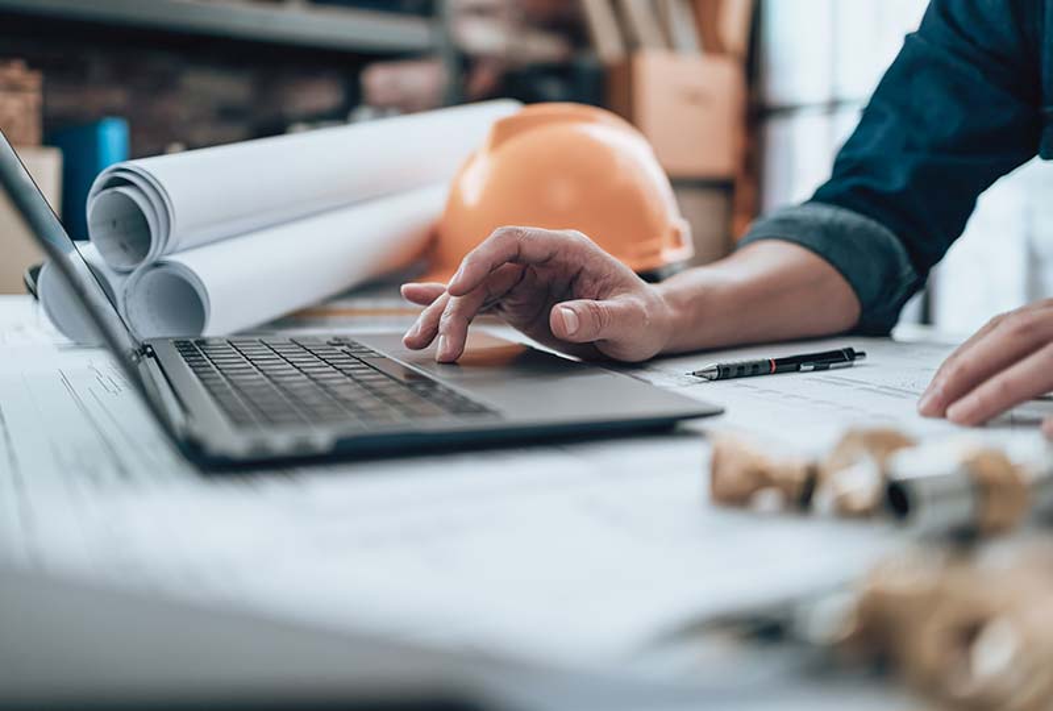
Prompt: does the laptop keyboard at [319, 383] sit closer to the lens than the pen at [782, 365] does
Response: Yep

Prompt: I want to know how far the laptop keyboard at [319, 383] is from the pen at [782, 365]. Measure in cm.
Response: 37.5 centimetres

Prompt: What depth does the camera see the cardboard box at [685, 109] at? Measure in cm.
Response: 321.5 centimetres

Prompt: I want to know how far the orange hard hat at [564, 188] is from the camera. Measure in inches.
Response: 59.6 inches

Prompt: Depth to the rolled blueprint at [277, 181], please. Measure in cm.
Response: 145.5 centimetres

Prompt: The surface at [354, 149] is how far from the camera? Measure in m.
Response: 1.593 metres

